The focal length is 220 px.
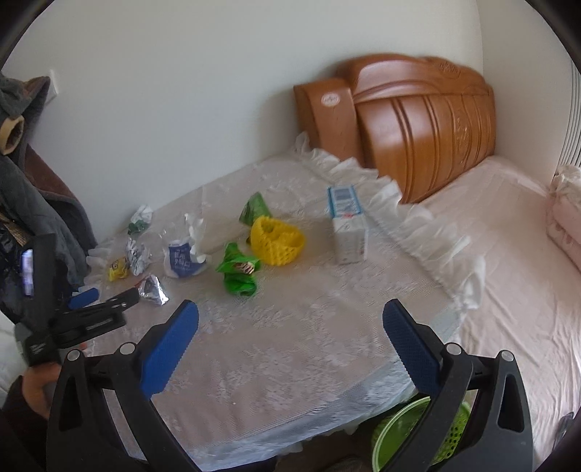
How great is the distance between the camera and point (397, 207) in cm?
35.0

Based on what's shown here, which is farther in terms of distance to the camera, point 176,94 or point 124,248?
point 124,248

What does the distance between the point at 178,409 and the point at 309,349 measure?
0.191m

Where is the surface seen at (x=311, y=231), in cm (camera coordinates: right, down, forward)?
(3.6, -1.2, 36.9)

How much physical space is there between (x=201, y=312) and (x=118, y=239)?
0.427 m

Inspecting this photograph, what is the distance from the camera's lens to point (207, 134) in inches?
20.47

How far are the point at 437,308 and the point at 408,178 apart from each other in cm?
58.0

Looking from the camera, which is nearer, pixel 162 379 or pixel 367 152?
pixel 162 379

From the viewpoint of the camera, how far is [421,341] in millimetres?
70

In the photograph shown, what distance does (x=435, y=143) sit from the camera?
663mm

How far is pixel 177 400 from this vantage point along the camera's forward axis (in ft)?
0.674

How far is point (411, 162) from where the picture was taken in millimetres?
648

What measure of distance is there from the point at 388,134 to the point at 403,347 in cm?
65.7

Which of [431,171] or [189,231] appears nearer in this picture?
[189,231]

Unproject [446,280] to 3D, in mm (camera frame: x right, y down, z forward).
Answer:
(214, 56, 249)

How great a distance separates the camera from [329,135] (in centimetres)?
54.0

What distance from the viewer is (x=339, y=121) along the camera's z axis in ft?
1.734
